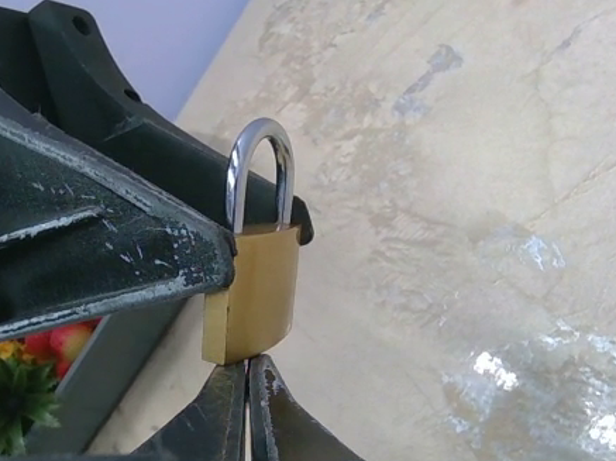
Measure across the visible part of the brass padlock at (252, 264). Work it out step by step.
Real span: about 5.7 cm
Endpoints: (244, 358), (266, 119)
Span in pixels = sqrt((266 - 244)^2 + (358 - 119)^2) = 240 px
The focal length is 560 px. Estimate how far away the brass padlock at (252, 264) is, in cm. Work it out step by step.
Depth = focal length * real span / span in pixels = 560 * 5.7 / 240 = 13.3 cm
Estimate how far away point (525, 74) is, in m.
0.32
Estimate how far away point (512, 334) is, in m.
0.26
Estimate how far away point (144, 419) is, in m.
0.44
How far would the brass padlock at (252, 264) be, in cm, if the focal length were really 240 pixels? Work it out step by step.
Depth = focal length * real span / span in pixels = 240 * 5.7 / 240 = 5.7 cm
